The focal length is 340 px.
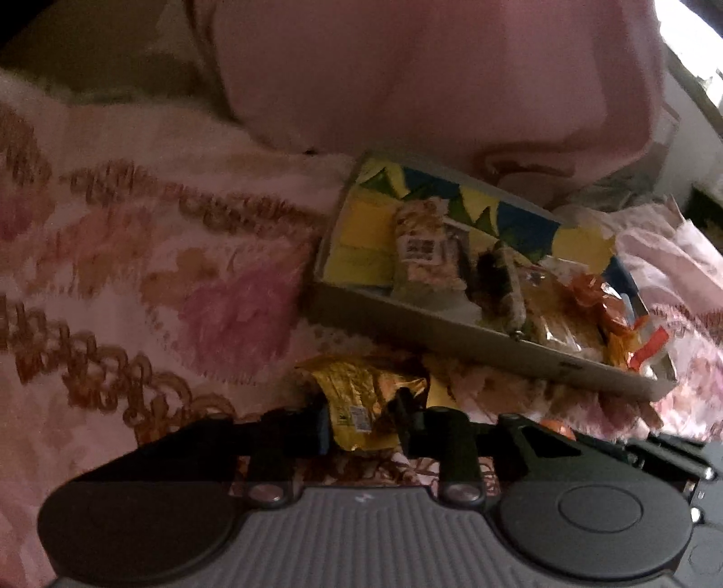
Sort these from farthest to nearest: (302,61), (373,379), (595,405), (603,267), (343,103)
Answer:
1. (343,103)
2. (302,61)
3. (603,267)
4. (595,405)
5. (373,379)

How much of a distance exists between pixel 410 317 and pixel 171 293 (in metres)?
0.144

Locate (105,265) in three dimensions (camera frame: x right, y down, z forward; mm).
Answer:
(-174, -32, 174)

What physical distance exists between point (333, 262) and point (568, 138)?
0.502 m

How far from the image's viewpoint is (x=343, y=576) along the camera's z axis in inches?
1.52

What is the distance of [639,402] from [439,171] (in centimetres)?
34.0

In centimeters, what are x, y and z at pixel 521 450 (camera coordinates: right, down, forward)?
(3.9, 3.4, 7.3)

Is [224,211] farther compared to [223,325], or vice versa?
[224,211]

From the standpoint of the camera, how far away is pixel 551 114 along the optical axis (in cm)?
42.6

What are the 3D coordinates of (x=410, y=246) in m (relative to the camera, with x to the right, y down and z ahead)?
(0.031, -0.045, 0.221)

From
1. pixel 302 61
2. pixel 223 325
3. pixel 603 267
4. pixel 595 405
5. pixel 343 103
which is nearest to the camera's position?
pixel 223 325

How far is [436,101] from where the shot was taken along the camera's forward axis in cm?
46.3

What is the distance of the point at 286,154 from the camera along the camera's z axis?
0.333m

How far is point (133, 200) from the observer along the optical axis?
0.716 feet

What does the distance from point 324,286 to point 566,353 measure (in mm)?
165

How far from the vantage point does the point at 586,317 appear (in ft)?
0.803

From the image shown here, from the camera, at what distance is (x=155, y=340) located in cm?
15.6

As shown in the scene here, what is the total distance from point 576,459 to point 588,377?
187 mm

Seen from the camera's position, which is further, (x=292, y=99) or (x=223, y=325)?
(x=292, y=99)

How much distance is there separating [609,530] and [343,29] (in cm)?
59.6

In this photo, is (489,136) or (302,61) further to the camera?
(489,136)

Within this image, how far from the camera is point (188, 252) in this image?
0.205 metres

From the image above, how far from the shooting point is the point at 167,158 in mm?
267
